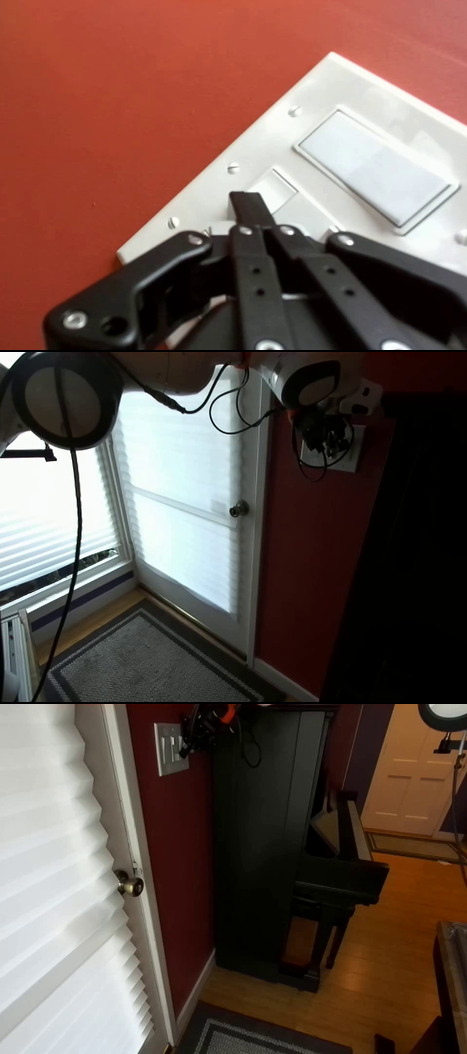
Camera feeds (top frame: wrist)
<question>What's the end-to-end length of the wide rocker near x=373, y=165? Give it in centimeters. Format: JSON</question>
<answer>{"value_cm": 6.4}</answer>
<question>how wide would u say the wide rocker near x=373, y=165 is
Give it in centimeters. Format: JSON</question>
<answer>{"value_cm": 3.2}</answer>
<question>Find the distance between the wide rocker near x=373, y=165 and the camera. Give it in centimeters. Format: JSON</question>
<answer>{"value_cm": 16.3}</answer>
